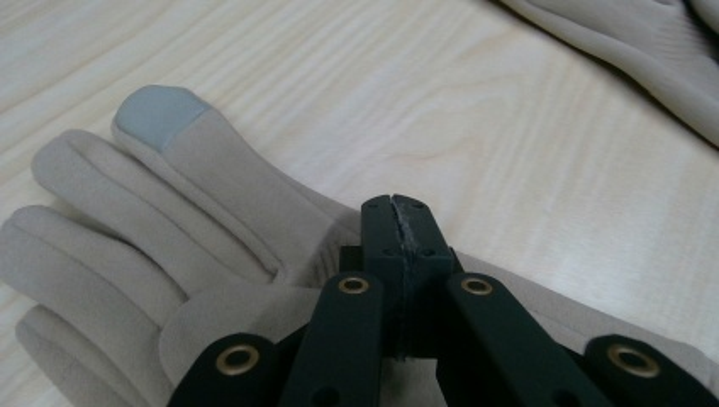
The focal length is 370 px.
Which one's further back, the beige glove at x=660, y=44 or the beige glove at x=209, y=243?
beige glove at x=660, y=44

